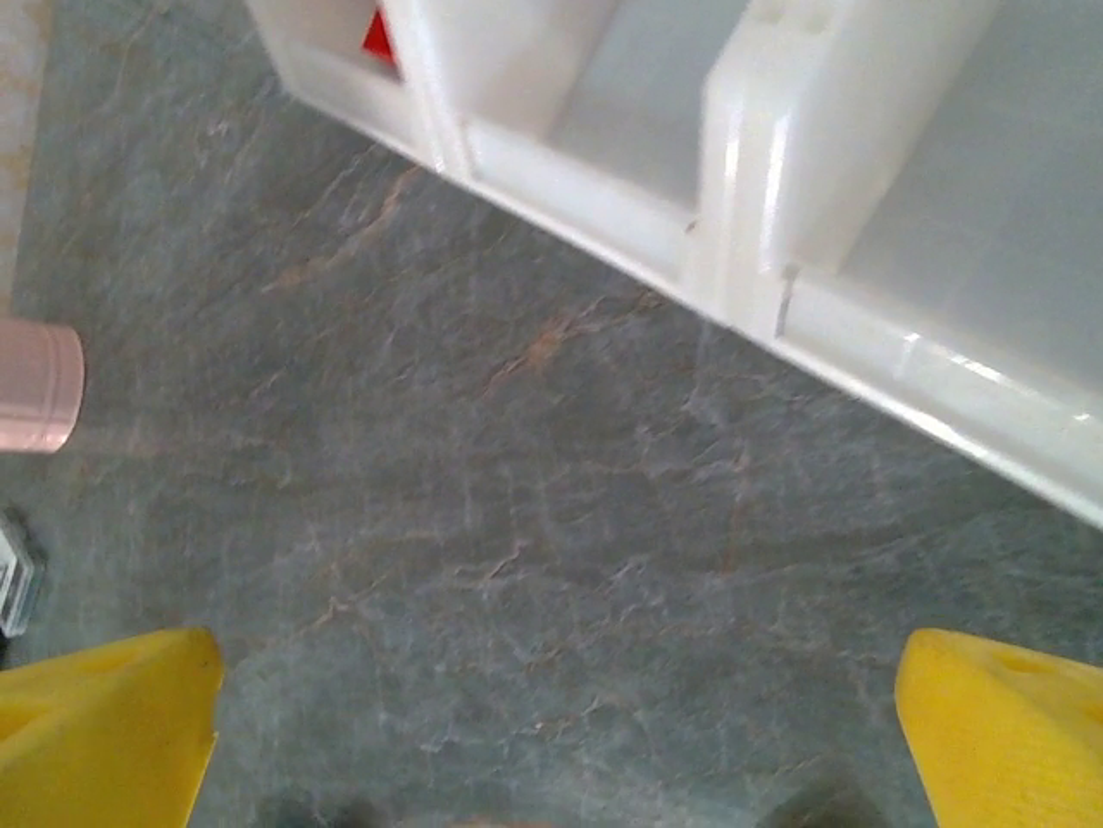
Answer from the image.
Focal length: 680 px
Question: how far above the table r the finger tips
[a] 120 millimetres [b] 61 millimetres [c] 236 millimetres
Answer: a

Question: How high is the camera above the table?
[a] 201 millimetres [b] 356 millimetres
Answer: a

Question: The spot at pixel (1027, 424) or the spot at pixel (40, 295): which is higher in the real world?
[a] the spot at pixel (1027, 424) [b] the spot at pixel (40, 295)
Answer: a

